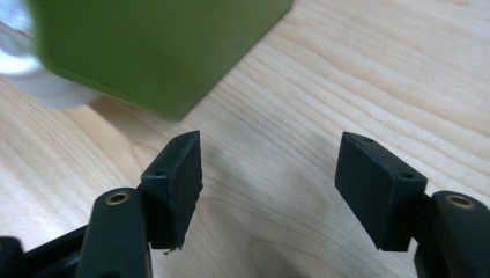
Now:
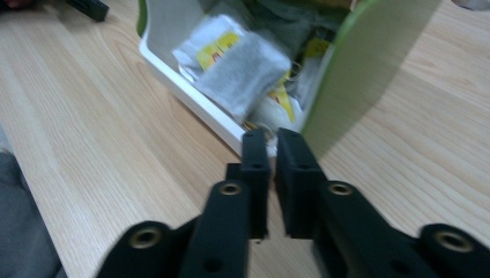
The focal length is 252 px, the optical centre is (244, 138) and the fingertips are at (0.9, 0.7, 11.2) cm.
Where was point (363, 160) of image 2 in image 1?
[266, 87]
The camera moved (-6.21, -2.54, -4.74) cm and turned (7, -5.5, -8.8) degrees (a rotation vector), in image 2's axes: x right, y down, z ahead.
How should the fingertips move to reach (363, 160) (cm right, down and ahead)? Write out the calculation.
Same point in image 1: (266, 87)
Lens distortion: small
With the camera's turn undone = (266, 87) rotated by (-7, 5.5, 8.8) degrees = (295, 124)
Parallax in x = 295 − 363 = -68 px
Pixels from centre = 295 − 244 = 51 px
Depth = (focal length × move right − pixels from centre × move ahead) / parallax = (252 × (-6.21) − 51 × (-4.74)) / (-68) = (-1564.92 − (-241.74)) / (-68) = -1323.18 / (-68) = 19.5 cm
Right of the camera = (x − centre x) × depth / focal length = (363 − 244) × 19.5 / 252 = 9.2 cm
Down from the camera = (y − centre y) × depth / focal length = (160 − 138) × 19.5 / 252 = 1.7 cm
Offset = (right, down, depth) − fingertips = (9.2, 1.7, 19.5) − (0.9, 0.7, 11.2) = (8.3, 1.0, 8.3) cm
Between the fingers? no
